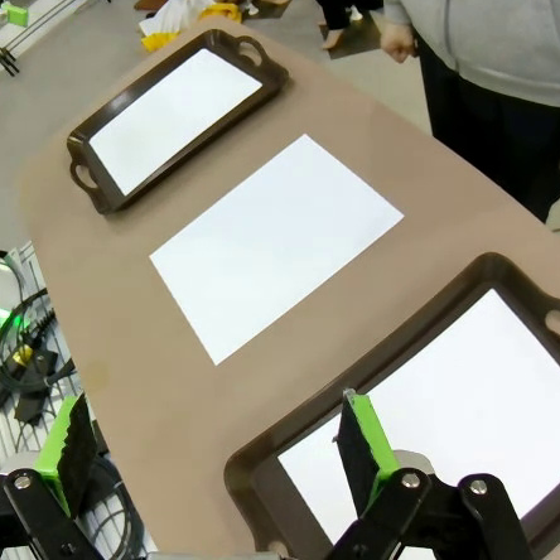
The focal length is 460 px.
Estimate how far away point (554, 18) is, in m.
0.380
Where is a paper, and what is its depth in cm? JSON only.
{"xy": [264, 247], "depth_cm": 59.2}
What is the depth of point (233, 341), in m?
0.549
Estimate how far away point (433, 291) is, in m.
0.470
